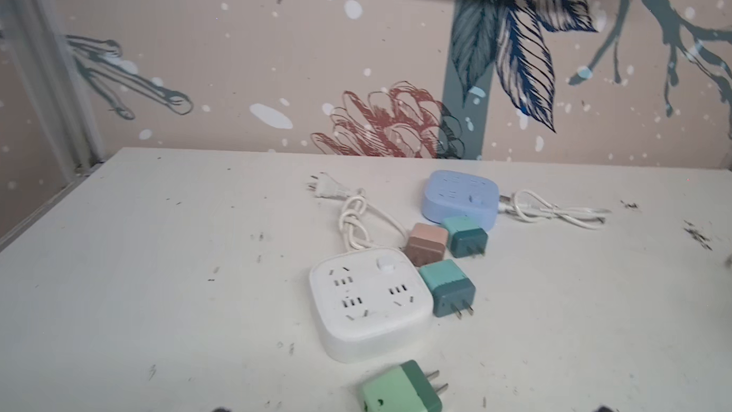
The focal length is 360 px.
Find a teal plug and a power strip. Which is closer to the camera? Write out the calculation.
Teal plug: pixel (468, 239), depth ≈ 39.9 cm
Power strip: pixel (370, 291), depth ≈ 31.0 cm
Depths: 31.0 < 39.9
Closer: power strip
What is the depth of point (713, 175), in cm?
70.4
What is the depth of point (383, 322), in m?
0.285
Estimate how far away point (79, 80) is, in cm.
50.1
